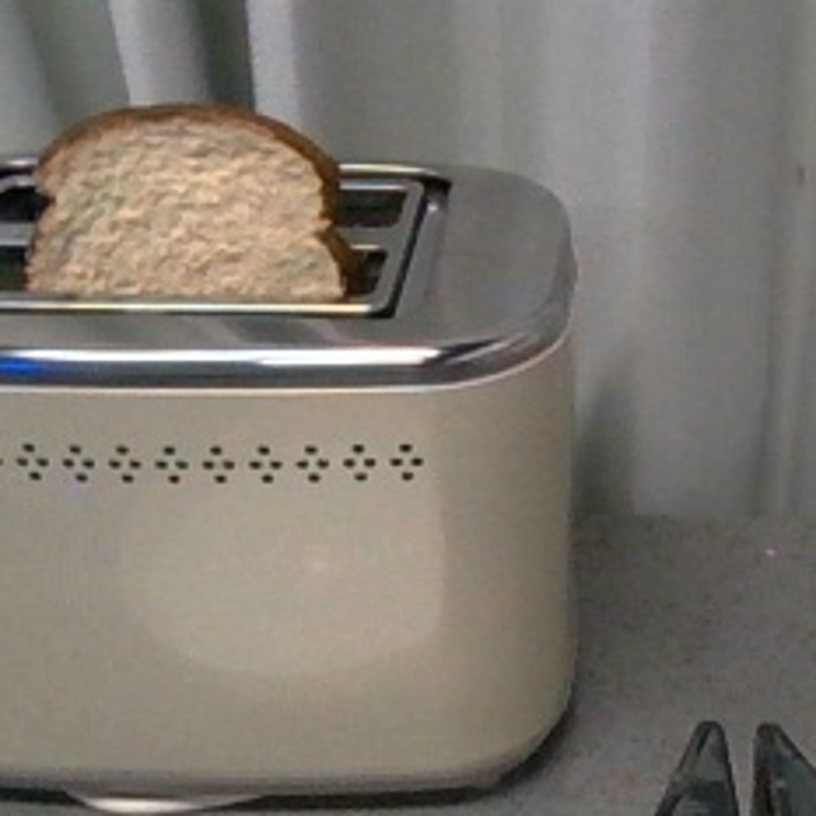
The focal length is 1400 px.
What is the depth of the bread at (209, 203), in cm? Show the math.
True size ≈ 8.8 cm
Opposite edges: (46, 196), (329, 209)
Size in pixels = √((329 - 46)² + (209 - 196)²) = 283 px
Depth = focal length × true size / size in pixels = 1400 × 8.8 / 283 = 43.5 cm
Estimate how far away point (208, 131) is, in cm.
41.4
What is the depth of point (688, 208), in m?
0.59
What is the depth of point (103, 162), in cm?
42.0
